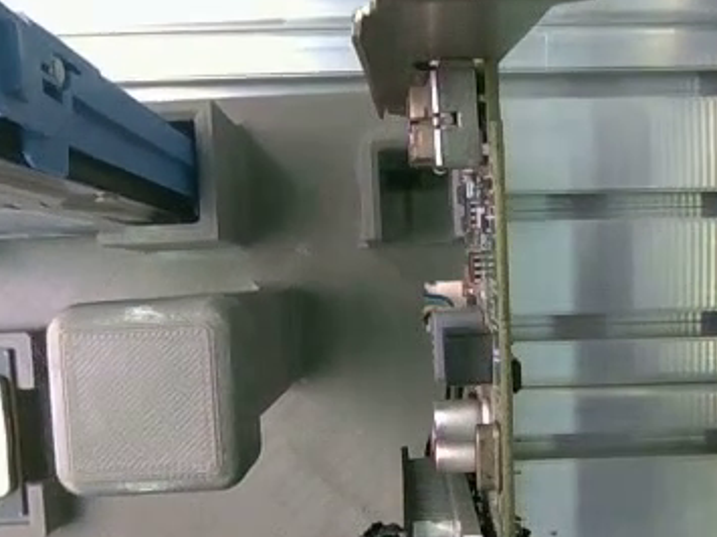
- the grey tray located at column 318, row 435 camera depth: 25.7 cm
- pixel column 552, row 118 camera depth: 25.8 cm
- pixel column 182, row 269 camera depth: 25.9 cm
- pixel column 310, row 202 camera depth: 25.8 cm
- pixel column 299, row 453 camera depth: 25.8 cm
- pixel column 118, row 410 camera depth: 11.8 cm
